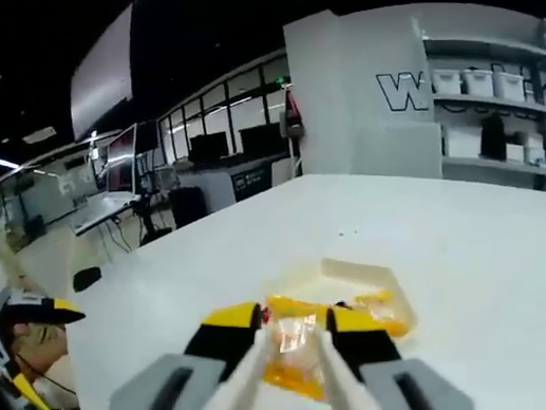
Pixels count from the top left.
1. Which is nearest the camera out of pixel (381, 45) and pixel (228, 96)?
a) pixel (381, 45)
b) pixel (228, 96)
a
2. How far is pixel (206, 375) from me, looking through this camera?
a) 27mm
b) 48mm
b
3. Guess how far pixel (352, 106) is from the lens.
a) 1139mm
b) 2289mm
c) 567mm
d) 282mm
b
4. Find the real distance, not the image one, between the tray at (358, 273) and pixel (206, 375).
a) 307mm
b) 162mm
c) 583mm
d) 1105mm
a
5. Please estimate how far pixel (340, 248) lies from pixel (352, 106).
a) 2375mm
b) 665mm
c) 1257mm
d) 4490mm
a
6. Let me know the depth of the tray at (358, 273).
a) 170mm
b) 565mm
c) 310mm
c
